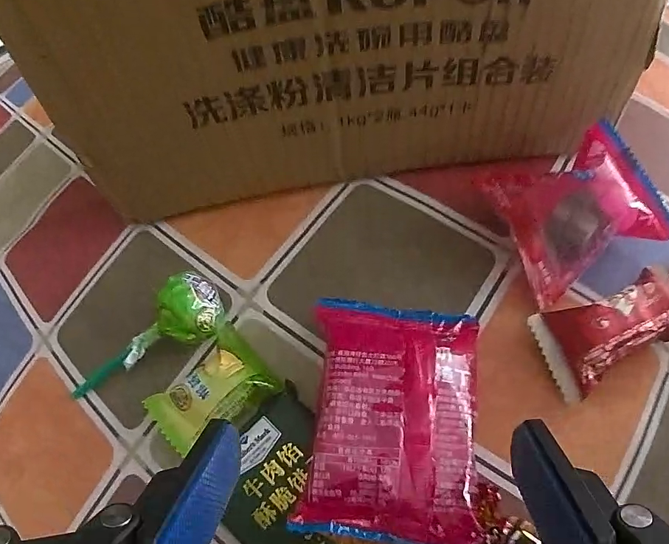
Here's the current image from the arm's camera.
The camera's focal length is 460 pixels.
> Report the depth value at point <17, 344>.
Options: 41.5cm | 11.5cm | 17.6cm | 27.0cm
17.6cm
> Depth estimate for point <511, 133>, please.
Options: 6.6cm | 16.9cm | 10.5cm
16.9cm
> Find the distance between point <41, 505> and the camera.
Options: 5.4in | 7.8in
5.4in
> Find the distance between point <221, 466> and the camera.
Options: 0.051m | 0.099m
0.099m
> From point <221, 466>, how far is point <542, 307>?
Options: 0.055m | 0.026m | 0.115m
0.115m
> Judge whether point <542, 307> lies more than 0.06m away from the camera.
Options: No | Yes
Yes
